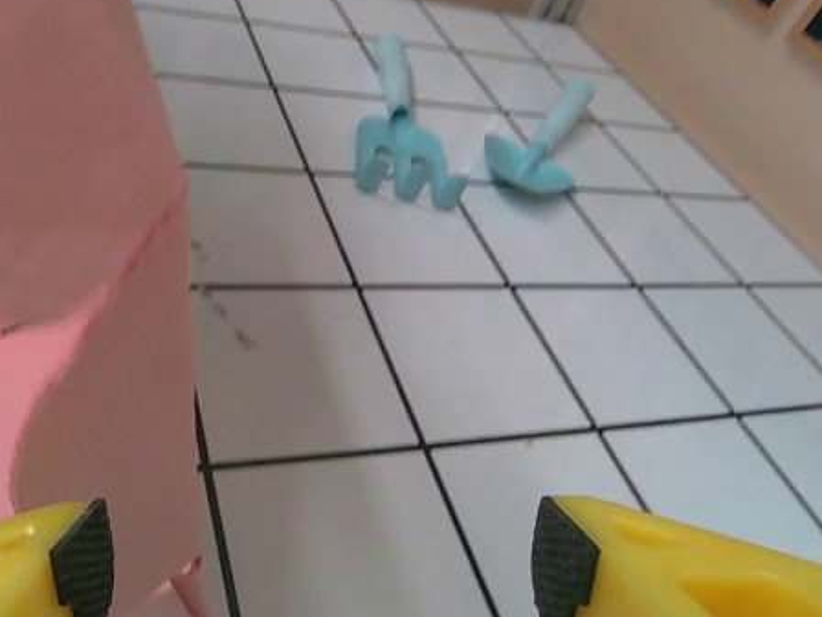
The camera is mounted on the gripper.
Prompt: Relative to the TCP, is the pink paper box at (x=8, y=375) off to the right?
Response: no

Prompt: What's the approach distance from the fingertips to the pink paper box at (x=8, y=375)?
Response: It's 164 millimeters.

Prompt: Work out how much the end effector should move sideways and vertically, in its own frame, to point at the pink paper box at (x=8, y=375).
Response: The gripper should go 118 millimeters left and 87 millimeters down.

